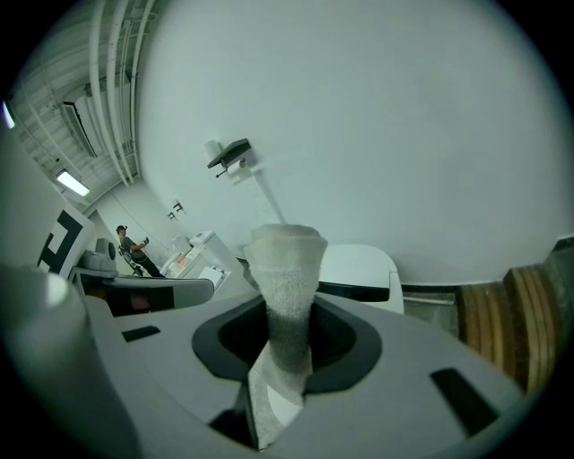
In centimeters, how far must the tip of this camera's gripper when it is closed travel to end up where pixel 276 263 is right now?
3.8

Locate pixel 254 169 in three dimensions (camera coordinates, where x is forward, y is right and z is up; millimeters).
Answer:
(646, -174, 290)

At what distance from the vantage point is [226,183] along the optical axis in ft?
2.716

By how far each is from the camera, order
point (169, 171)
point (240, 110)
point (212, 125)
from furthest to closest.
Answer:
1. point (169, 171)
2. point (212, 125)
3. point (240, 110)

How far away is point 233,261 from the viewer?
100.4 centimetres

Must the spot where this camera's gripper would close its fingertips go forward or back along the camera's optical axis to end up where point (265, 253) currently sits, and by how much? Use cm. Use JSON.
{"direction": "back", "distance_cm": 2.0}

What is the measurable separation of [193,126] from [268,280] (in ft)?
3.432

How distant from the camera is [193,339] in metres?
0.039

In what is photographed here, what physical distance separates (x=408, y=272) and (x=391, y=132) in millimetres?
654

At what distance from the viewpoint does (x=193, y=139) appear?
0.706 meters

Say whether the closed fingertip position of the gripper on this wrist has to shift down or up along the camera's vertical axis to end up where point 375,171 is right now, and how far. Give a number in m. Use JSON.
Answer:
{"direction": "up", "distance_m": 0.238}

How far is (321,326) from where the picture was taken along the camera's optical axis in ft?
0.241

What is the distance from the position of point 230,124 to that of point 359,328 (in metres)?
0.780

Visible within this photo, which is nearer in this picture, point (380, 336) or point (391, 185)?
point (380, 336)

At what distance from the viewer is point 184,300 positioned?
0.101 meters

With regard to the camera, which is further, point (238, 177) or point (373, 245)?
point (238, 177)

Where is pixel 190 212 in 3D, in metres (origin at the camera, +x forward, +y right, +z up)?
(1.627, -1.346, 0.198)

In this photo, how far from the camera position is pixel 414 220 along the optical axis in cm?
40.3

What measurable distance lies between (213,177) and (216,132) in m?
0.353

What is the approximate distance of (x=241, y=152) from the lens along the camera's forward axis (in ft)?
1.960

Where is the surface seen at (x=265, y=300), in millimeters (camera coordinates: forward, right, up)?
(86, -15, -50)

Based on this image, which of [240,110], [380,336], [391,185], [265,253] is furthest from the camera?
[240,110]

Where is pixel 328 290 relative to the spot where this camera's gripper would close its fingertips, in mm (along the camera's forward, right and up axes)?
(306, 138, -156)

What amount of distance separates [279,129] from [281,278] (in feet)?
1.814

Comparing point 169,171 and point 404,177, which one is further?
point 169,171

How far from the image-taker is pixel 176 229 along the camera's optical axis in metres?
2.907

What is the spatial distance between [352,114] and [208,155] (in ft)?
2.236
